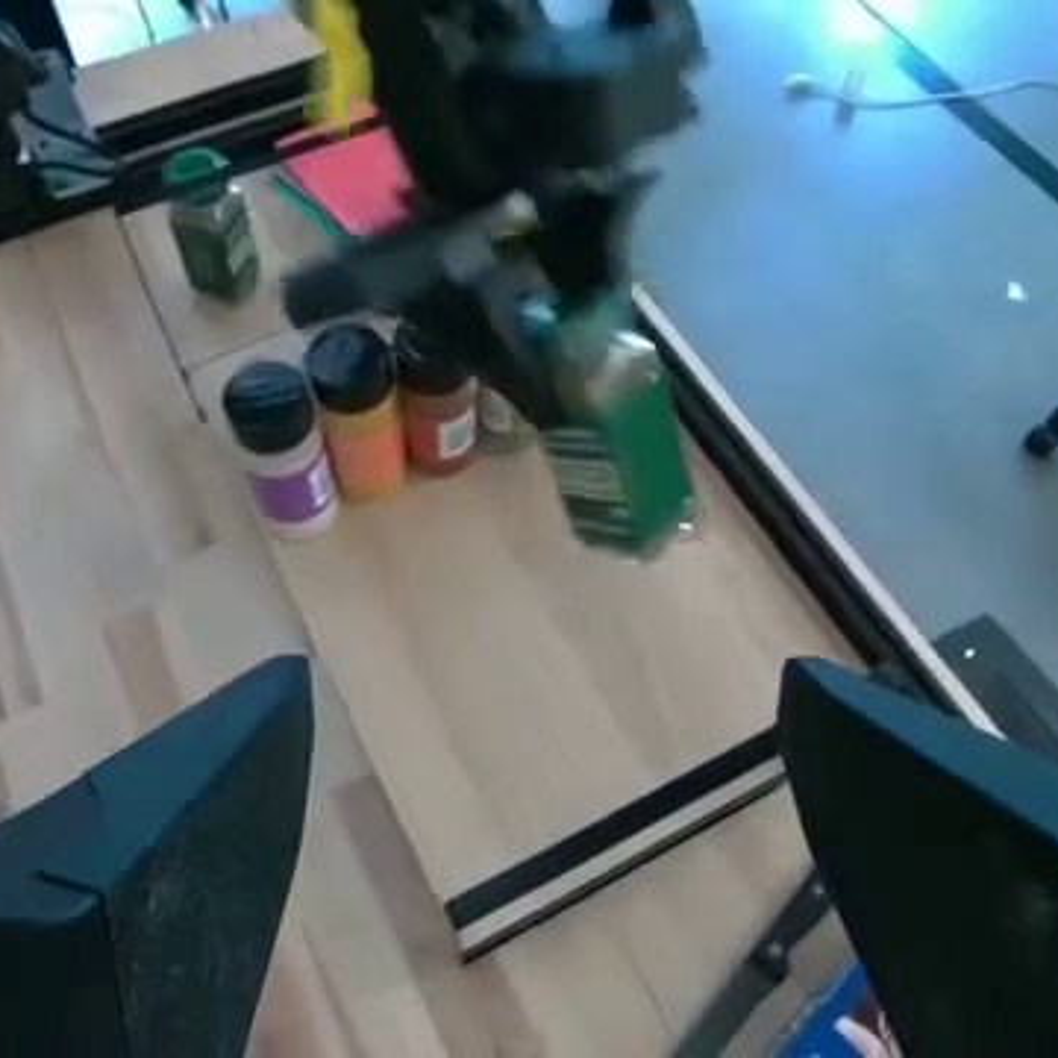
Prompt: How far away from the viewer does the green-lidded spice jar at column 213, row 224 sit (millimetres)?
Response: 657 millimetres

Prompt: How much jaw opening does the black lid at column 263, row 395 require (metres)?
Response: 0.041 metres

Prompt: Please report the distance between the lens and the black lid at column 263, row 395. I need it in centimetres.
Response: 47.9 centimetres

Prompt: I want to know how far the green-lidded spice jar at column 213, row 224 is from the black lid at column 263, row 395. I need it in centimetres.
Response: 24.0 centimetres

